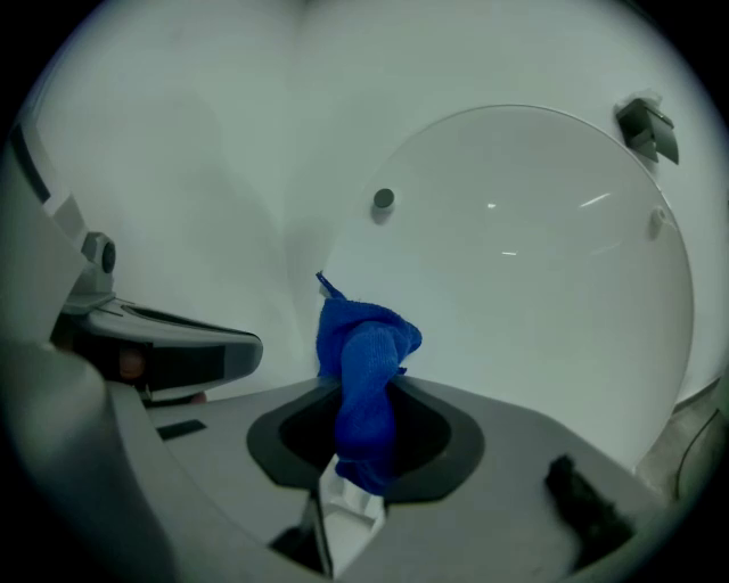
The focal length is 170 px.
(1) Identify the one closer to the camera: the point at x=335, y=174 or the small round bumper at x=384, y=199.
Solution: Of the point at x=335, y=174 and the small round bumper at x=384, y=199, the camera is closer to the small round bumper at x=384, y=199.
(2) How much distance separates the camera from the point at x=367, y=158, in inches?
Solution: The camera is separated from the point at x=367, y=158 by 14.6 inches.
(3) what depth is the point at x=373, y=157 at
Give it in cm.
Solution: From the lens, the point at x=373, y=157 is about 36.6 centimeters away.
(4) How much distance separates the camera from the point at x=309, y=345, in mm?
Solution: The distance from the camera to the point at x=309, y=345 is 598 millimeters.
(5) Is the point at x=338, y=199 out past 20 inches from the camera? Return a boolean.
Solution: false
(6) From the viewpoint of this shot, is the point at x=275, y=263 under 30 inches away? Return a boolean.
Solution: true
